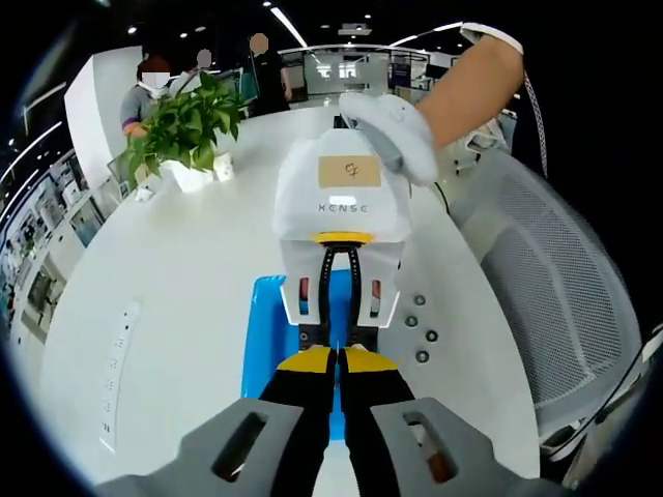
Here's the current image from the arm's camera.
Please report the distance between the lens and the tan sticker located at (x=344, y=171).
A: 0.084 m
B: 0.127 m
A
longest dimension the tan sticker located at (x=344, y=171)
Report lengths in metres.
0.025 m.
